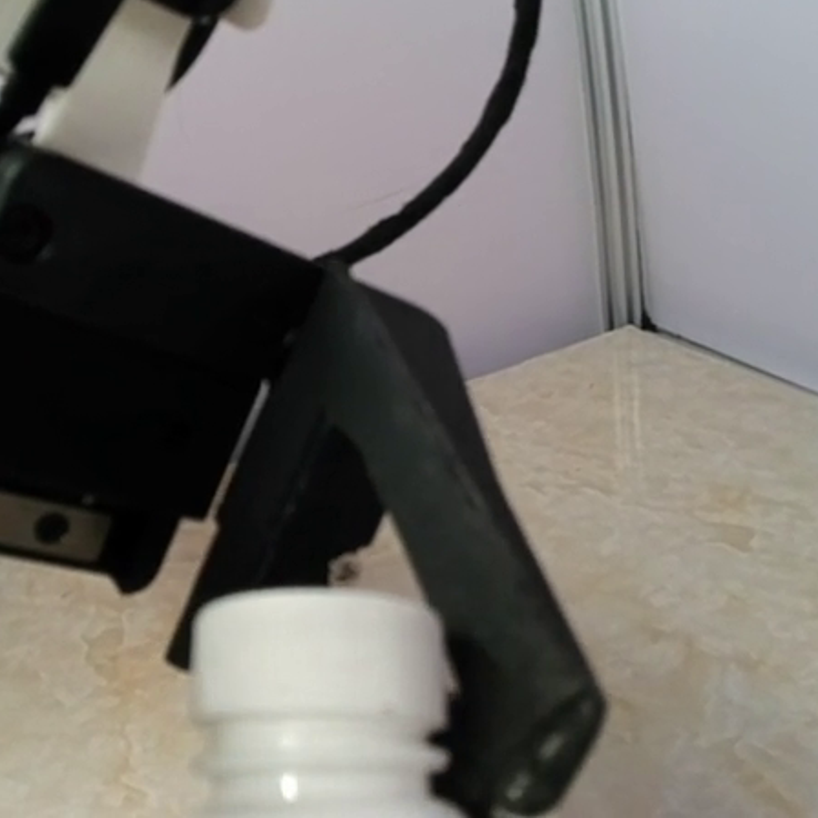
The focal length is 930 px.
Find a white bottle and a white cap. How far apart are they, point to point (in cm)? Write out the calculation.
White bottle: pixel (318, 691), depth ≈ 7.8 cm
White cap: pixel (278, 652), depth ≈ 8.0 cm
Gap in the image plane ≈ 0.4 cm
Depth gap = 8.0 - 7.8 = 0.2 cm
Straight-line distance = sqrt(gap in the image plane^2 + depth gap^2) = sqrt(0.4^2 + 0.2^2) = 0.4 cm
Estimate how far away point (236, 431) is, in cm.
14.9
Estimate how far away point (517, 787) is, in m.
0.085
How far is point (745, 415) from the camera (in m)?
0.691
